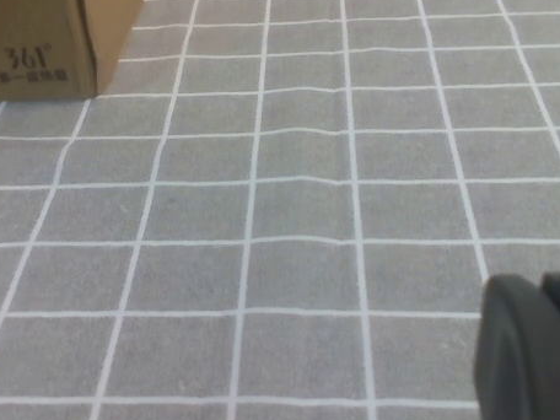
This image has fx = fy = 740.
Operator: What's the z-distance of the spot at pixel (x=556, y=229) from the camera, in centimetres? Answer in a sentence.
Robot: The spot at pixel (x=556, y=229) has a depth from the camera of 31.6 cm.
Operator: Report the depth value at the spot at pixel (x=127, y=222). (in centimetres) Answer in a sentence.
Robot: The camera sees the spot at pixel (x=127, y=222) at a depth of 32.8 cm.
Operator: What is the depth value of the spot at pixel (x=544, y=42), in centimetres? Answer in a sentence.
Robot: The distance between the lens and the spot at pixel (x=544, y=42) is 42.6 cm.
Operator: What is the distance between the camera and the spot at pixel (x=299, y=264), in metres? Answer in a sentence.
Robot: In this image, the depth of the spot at pixel (x=299, y=264) is roughly 0.305 m.
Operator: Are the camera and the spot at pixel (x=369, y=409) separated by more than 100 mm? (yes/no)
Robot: Yes
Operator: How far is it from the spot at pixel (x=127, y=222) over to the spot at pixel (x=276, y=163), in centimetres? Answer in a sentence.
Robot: The direct distance between the spot at pixel (x=127, y=222) and the spot at pixel (x=276, y=163) works out to 7.7 cm.
